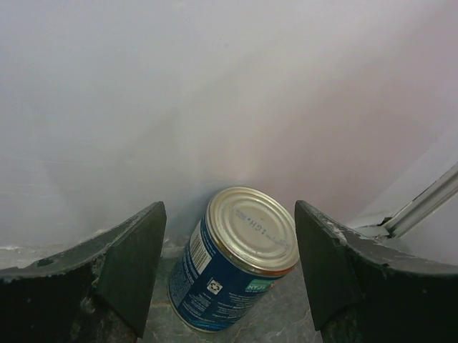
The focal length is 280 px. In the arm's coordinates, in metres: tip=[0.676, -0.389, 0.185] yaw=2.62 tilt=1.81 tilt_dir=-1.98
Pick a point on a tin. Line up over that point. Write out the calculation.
Tin: pixel (240, 249)
Spot straight below the gripper: (153, 334)
Error right in the picture ≈ 0.031 m
Error up in the picture ≈ 0.019 m
Picture right, in the arm's axes = (cos(yaw), sin(yaw)) = (cos(2.62), sin(2.62)) = (-0.867, 0.498)
Picture up, in the arm's axes = (-sin(yaw), cos(yaw)) = (-0.498, -0.867)
Move = error right × picture right + error up × picture up = 0.031 × (-0.867, 0.498) + 0.019 × (-0.498, -0.867) = (-0.036, -0.001) m
New position = tip + move = (0.676, -0.389) + (-0.036, -0.001) = (0.640, -0.390) m
Distance to move = √((-0.036)² + (-0.001)²) = 0.036 m
Lined up before the move (within 0.02 m)? 0.036 ≥ 0.02, so no
